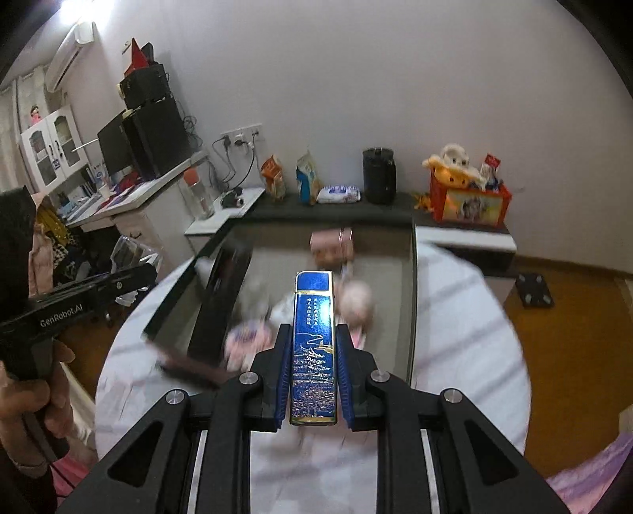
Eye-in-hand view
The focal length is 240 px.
Tell me how far into the scene the spot at pixel column 436, row 391 sits, measured from the camera. No need to be exact.
Answer: 7 inches
At which pixel can you see a flat blue box, and how far away, in inches?
Answer: column 315, row 348, 4 inches
